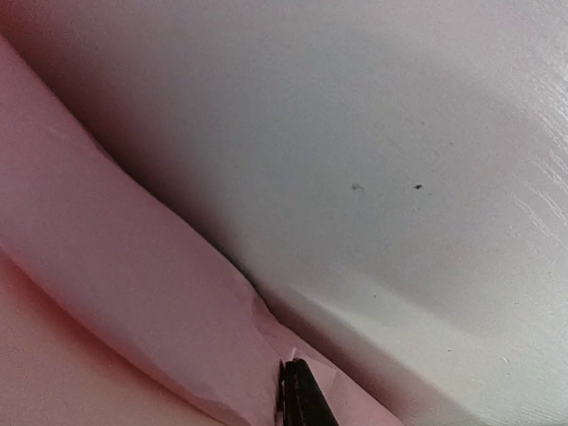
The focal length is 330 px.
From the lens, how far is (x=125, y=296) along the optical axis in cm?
7.3

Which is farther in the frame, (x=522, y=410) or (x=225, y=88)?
(x=522, y=410)

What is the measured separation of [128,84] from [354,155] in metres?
0.060

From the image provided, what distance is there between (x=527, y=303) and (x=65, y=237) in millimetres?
117

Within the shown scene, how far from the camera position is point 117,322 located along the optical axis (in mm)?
70

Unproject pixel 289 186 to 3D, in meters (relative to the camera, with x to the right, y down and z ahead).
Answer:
(0.001, -0.006, 0.075)

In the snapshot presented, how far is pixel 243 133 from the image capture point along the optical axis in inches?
2.74

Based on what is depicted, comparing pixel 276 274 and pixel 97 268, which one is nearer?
pixel 97 268

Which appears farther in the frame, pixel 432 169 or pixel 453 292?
pixel 453 292

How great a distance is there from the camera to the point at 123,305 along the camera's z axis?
7.2 centimetres

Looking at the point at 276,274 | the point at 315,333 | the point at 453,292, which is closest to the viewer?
the point at 453,292

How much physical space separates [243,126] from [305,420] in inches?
2.63

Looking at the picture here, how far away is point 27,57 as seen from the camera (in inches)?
3.37

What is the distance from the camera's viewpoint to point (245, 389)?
0.078 metres

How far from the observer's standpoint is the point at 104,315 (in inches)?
2.70

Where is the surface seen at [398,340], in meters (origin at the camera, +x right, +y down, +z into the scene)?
(0.042, 0.046, 0.108)

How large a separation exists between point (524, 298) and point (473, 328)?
0.022m

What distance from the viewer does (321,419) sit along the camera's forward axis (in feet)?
0.204

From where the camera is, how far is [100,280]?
7.0cm

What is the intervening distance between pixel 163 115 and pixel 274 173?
3.3 centimetres

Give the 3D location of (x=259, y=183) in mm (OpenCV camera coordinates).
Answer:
(-6, -7, 79)

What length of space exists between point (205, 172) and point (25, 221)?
50mm

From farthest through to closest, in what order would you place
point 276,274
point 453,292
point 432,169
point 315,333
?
point 315,333 → point 276,274 → point 453,292 → point 432,169
